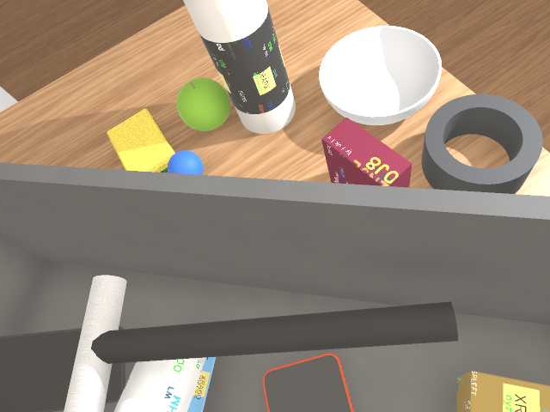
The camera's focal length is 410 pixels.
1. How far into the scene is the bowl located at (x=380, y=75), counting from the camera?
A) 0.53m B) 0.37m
A) 0.53m
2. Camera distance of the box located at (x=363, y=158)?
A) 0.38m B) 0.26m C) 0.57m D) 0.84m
A) 0.38m
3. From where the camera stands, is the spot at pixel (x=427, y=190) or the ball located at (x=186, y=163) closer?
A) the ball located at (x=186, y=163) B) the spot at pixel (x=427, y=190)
B) the spot at pixel (x=427, y=190)
